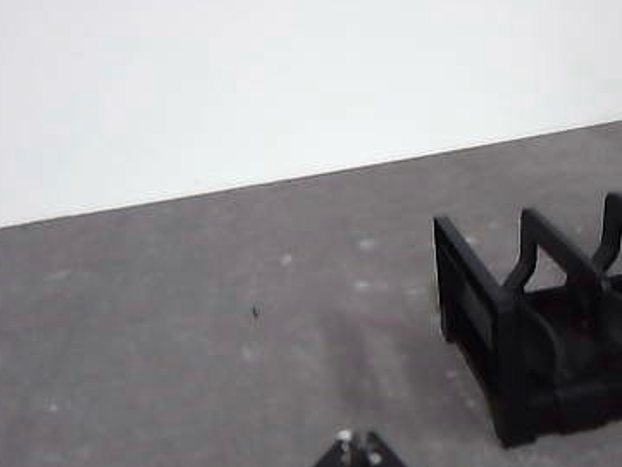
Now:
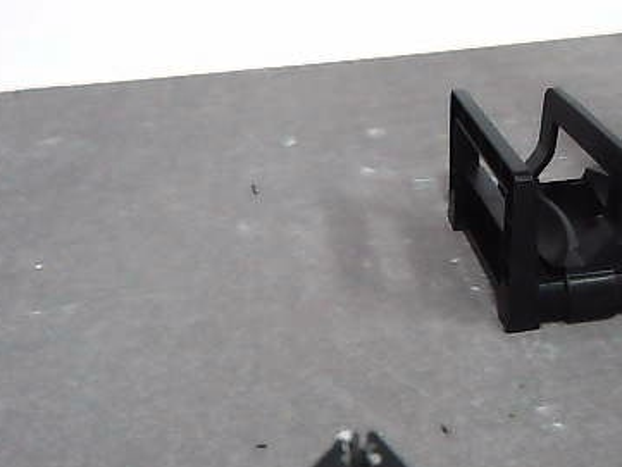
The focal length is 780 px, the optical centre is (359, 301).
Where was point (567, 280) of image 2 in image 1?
[556, 393]
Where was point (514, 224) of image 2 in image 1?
[500, 349]
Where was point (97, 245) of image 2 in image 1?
[108, 382]
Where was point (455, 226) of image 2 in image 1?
[449, 339]
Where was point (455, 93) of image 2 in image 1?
[437, 220]
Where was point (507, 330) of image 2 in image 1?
[504, 445]
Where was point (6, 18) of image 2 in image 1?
[12, 158]
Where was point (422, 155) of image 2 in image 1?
[413, 266]
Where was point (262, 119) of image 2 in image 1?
[259, 238]
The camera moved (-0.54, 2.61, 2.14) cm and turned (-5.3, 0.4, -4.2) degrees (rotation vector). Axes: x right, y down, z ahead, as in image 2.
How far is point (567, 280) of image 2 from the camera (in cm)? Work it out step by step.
In image 1: (556, 393)
Lens distortion: small
Without the rotation = (556, 393) rotated by (5.3, -0.4, 4.2) degrees = (544, 334)
Parallax in y = 334 − 280 = 54 px
Pixels from centre = 334 − 301 = 33 px
Depth = (focal length × move down − pixels from centre × move ahead) ÷ parallax = (780 × 2.61 − 33 × 2.14) ÷ 54 = (2035.8 − 70.62) ÷ 54 = 1965.18 ÷ 54 = 36.4 cm
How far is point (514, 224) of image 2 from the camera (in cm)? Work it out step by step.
In image 1: (500, 349)
Lens distortion: small
Without the rotation = (500, 349) rotated by (5.3, -0.4, 4.2) degrees = (493, 287)
Parallax in y = 287 − 224 = 63 px
Pixels from centre = 287 − 301 = -14 px
Depth = (focal length × move down − pixels from centre × move ahead) ÷ parallax = (780 × 2.61 − (-14) × 2.14) ÷ 63 = (2035.8 − (-29.96)) ÷ 63 = 2065.76 ÷ 63 = 32.8 cm
